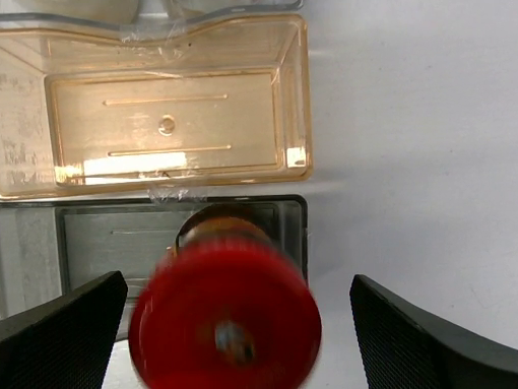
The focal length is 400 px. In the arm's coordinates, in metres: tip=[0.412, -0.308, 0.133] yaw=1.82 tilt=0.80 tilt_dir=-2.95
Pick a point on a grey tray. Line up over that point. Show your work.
Grey tray: pixel (29, 253)
Where the gripper would land: (235, 280)
Offset right in the picture ~ -0.114 m
Offset up in the picture ~ -0.002 m
Picture right, in the arm's axes = (cos(yaw), sin(yaw)) = (cos(1.82), sin(1.82)) = (-0.247, 0.969)
Picture up, in the arm's axes = (-sin(yaw), cos(yaw)) = (-0.969, -0.247)
Move = offset right * picture right + offset up * picture up = -0.114 * (-0.247, 0.969) + (-0.002) * (-0.969, -0.247) = (0.030, -0.110) m
Goal = tip + move = (0.412, -0.308) + (0.030, -0.110) = (0.442, -0.418) m
Length of the move = sqrt(0.030**2 + (-0.110)**2) = 0.114 m
Lined up before the move (within 0.02 m)? 0.114 >= 0.02, so no
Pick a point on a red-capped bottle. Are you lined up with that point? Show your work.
Red-capped bottle: pixel (224, 332)
Where the gripper would land: (235, 280)
Offset right in the picture ~ -0.003 m
Offset up in the picture ~ -0.011 m
Picture right, in the arm's axes = (cos(yaw), sin(yaw)) = (cos(1.82), sin(1.82)) = (-0.247, 0.969)
Picture up, in the arm's axes = (-sin(yaw), cos(yaw)) = (-0.969, -0.247)
Move = offset right * picture right + offset up * picture up = -0.003 * (-0.247, 0.969) + (-0.011) * (-0.969, -0.247) = (0.011, 0.000) m
Goal = tip + move = (0.412, -0.308) + (0.011, 0.000) = (0.423, -0.308) m
Length of the move = sqrt(0.011**2 + 0.000**2) = 0.011 m
Lined up (within 0.02 m)? 0.011 < 0.02, so yes
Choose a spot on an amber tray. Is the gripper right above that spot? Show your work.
Amber tray: pixel (141, 109)
Where the gripper would land: (235, 280)
Offset right in the picture ~ -0.059 m
Offset up in the picture ~ 0.086 m
Picture right, in the arm's axes = (cos(yaw), sin(yaw)) = (cos(1.82), sin(1.82)) = (-0.247, 0.969)
Picture up, in the arm's axes = (-sin(yaw), cos(yaw)) = (-0.969, -0.247)
Move = offset right * picture right + offset up * picture up = -0.059 * (-0.247, 0.969) + 0.086 * (-0.969, -0.247) = (-0.069, -0.078) m
Goal = tip + move = (0.412, -0.308) + (-0.069, -0.078) = (0.343, -0.386) m
Length of the move = sqrt((-0.069)**2 + (-0.078)**2) = 0.104 m
Lined up (within 0.02 m)? 0.104 >= 0.02, so no
